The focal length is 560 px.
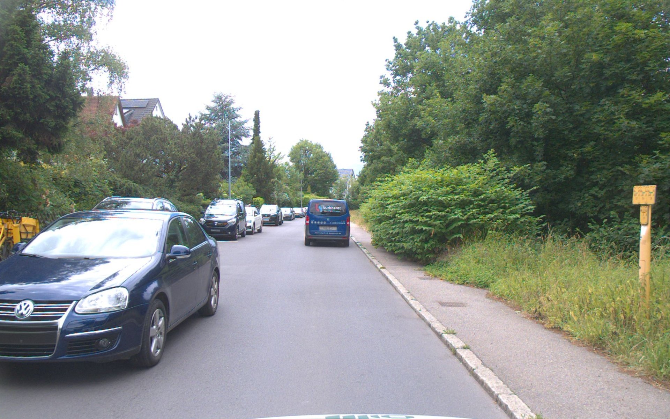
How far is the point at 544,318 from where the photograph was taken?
7702mm

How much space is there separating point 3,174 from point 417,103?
2006 cm

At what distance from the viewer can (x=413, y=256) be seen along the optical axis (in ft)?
53.0

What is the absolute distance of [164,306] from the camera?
5.53 meters

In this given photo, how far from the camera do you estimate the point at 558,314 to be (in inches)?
286

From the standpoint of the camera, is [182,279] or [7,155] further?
[7,155]

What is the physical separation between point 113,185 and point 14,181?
9818mm

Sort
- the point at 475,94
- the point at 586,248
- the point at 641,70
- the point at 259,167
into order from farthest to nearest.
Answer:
the point at 259,167 → the point at 475,94 → the point at 641,70 → the point at 586,248

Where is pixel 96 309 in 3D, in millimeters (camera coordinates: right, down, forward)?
(-2190, 883, 5055)

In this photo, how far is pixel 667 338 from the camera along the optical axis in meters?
5.40

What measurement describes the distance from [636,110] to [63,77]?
14.5 meters

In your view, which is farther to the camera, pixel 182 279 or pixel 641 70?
pixel 641 70

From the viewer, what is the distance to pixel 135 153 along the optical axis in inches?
1000

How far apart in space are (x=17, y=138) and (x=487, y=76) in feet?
44.5

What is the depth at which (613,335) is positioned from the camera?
5.92 m

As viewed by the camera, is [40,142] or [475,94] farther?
[475,94]

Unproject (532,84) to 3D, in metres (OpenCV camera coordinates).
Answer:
(5.58, -3.35, 16.35)

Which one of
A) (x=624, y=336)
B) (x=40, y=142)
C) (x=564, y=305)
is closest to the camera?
(x=624, y=336)

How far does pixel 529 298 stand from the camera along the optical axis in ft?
26.7

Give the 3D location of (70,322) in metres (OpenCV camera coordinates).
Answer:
(-2.45, 1.01, 5.11)

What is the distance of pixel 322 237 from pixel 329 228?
496mm

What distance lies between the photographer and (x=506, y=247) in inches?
478

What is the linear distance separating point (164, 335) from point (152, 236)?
3129mm
